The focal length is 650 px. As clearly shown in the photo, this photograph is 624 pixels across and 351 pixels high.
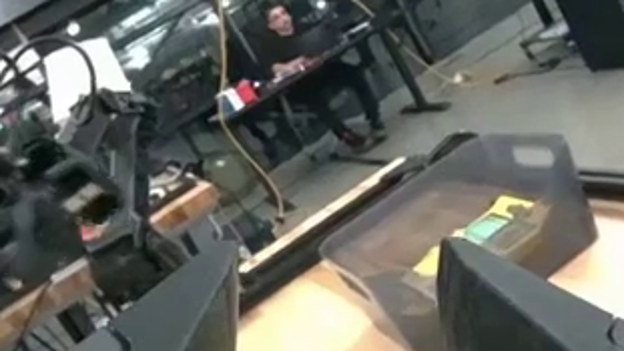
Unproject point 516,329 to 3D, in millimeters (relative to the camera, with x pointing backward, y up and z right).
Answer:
(-79, -18, 24)

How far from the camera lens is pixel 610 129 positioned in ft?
8.875

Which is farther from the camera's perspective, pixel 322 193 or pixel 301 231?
pixel 322 193

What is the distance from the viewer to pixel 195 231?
1.770 metres

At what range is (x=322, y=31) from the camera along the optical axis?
4371 mm

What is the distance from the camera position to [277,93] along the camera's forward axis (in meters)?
4.218

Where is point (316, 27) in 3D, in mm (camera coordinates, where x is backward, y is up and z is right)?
(-4373, 1002, 23)

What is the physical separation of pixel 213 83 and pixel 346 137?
0.978 meters

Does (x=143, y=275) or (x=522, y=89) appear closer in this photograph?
(x=143, y=275)

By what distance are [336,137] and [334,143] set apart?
45 mm

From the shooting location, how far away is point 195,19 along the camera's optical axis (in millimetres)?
4322

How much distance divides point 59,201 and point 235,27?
13.006 feet

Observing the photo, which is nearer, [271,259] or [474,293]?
[474,293]

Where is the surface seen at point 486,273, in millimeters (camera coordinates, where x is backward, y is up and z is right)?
(-90, -13, 24)

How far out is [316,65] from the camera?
13.859 ft

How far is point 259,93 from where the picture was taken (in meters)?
4.131

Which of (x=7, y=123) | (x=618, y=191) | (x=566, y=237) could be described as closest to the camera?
(x=566, y=237)

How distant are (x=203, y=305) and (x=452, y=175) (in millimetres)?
557

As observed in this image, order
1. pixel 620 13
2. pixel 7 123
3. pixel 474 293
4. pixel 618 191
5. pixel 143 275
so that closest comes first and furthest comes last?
pixel 474 293, pixel 618 191, pixel 7 123, pixel 143 275, pixel 620 13

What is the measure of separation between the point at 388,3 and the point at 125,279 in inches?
167.82

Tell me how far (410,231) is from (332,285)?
5.16 inches

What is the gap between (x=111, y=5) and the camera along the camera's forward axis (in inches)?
164.88

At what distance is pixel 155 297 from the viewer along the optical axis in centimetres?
8.2
